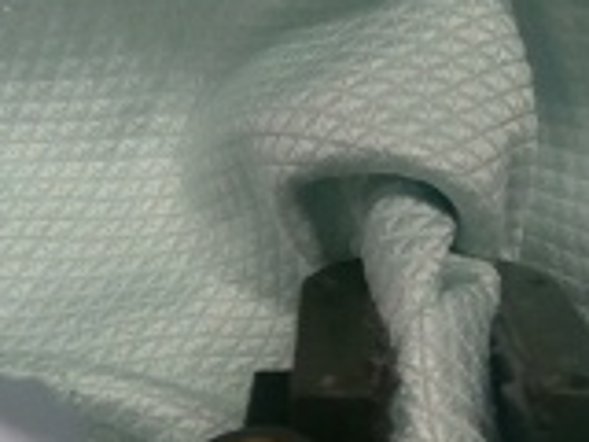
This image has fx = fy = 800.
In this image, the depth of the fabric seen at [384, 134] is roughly 9.2 cm.
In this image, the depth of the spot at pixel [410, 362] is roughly 8.2 cm.
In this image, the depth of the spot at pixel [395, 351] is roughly 8.3 cm.
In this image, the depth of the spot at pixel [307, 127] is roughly 9.4 cm.
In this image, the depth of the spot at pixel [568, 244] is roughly 10.0 cm.
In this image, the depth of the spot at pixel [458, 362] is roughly 8.4 cm.
